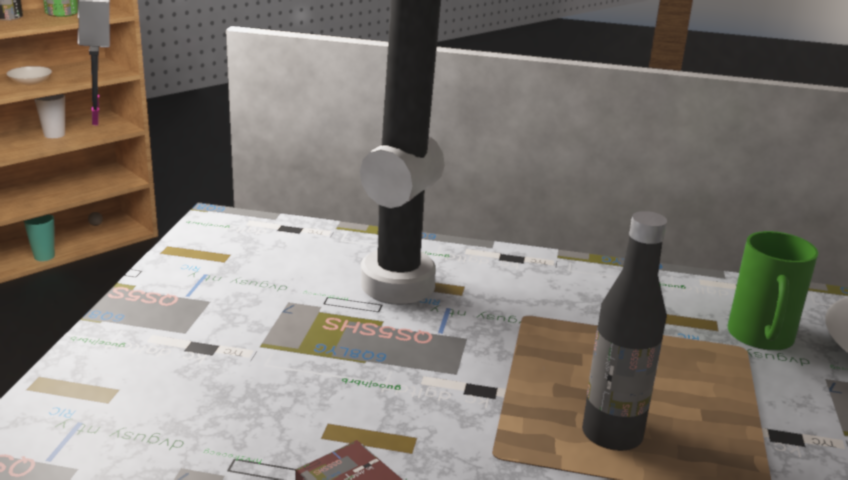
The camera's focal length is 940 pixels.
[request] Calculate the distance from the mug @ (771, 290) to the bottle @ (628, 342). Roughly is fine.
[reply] 11 inches
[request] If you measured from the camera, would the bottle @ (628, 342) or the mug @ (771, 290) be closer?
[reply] the bottle
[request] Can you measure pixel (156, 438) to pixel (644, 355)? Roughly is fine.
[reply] 18 inches
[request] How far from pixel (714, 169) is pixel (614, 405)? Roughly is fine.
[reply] 23 inches
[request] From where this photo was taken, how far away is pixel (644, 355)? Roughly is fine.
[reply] 33 inches
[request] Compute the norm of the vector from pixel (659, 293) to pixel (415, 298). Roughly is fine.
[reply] 14 inches
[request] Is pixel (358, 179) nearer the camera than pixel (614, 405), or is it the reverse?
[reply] pixel (614, 405)
